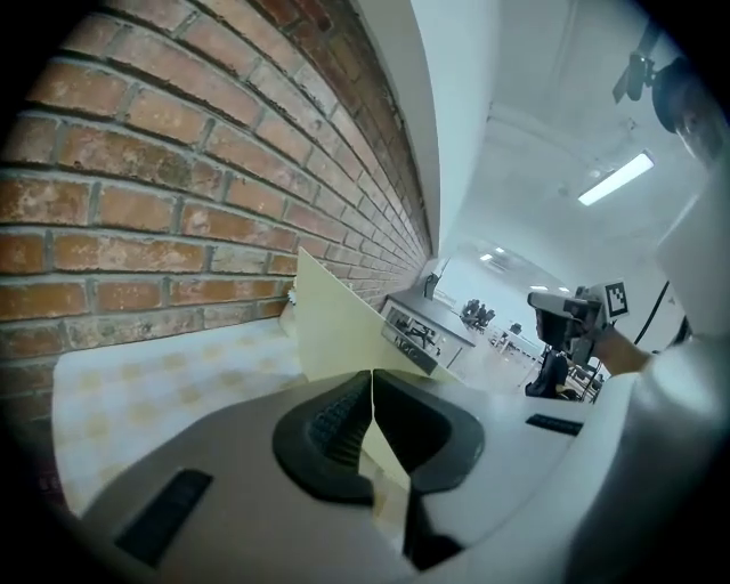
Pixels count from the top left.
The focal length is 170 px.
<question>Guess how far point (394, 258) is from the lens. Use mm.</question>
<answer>1104 millimeters</answer>
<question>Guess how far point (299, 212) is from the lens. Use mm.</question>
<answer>344 millimeters</answer>
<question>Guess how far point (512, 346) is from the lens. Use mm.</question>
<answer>4369 millimeters</answer>
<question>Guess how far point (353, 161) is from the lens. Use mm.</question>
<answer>387 millimeters</answer>
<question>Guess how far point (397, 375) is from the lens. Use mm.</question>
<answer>94 millimeters</answer>
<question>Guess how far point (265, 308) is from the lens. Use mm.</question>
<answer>386 millimeters</answer>
